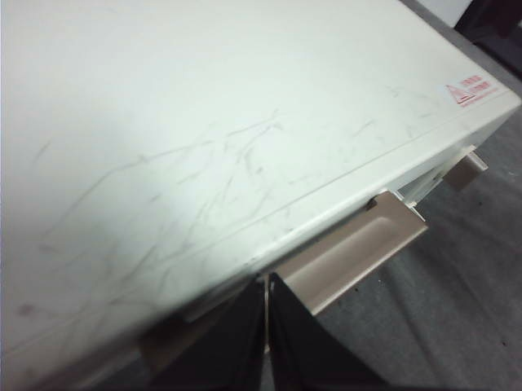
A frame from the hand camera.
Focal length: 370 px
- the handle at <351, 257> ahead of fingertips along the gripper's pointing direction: 4cm
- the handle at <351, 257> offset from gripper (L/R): right by 4cm
